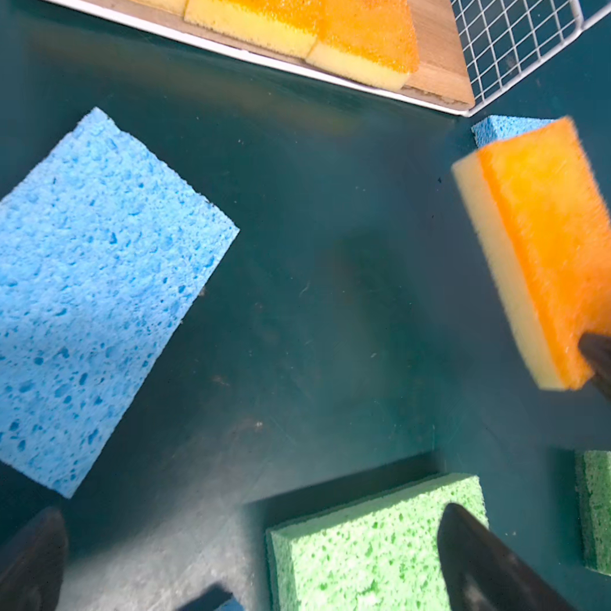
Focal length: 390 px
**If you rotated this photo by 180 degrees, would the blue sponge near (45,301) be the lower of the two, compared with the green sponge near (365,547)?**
Yes

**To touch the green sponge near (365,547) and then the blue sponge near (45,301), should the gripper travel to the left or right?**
Left

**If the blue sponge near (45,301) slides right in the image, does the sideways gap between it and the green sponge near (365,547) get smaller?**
Yes

